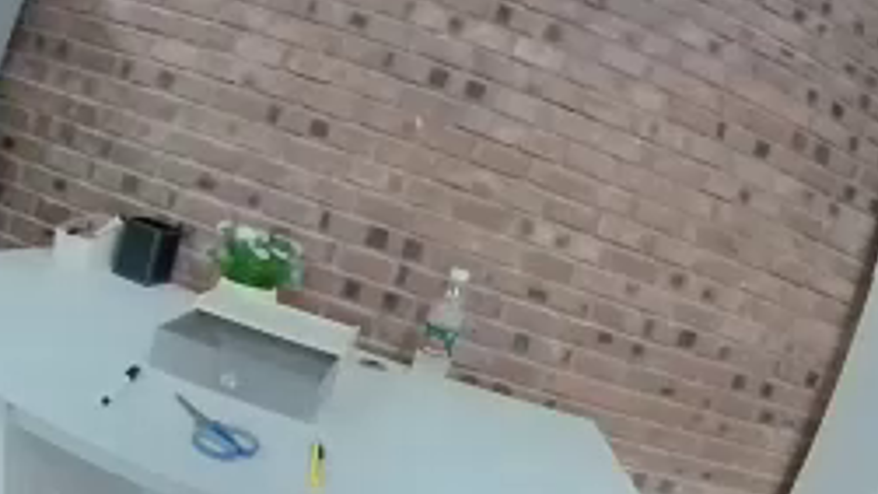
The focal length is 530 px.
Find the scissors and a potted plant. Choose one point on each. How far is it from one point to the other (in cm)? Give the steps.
Scissors: pixel (225, 446), depth ≈ 51.9 cm
Potted plant: pixel (257, 257), depth ≈ 91.1 cm
Gap in the image plane ≈ 25.8 cm
Depth gap = 91.1 − 51.9 = 39.2 cm
Straight-line distance = √(gap in the image plane² + depth gap²) = √(25.8² + 39.2²) = 46.9 cm
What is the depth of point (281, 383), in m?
0.65
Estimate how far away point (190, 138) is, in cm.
99.9
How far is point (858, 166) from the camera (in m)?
1.18
